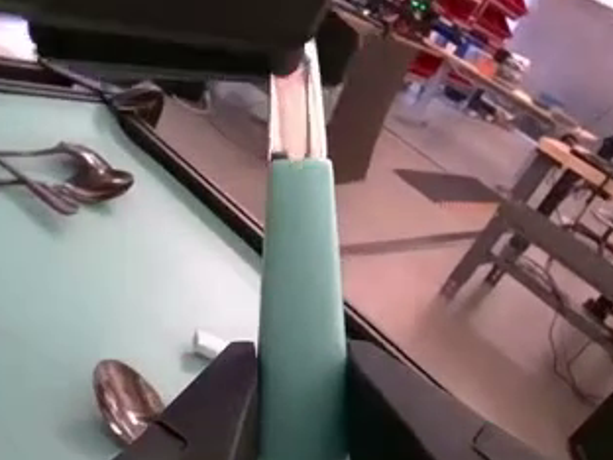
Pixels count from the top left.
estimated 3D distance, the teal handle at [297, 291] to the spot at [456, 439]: 0.04 m
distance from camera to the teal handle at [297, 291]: 0.10 m
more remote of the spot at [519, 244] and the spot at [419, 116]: the spot at [419, 116]
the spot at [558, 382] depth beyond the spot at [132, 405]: 2.62 m
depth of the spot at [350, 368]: 0.10 m
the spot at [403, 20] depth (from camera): 3.91 m
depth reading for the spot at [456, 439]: 0.07 m
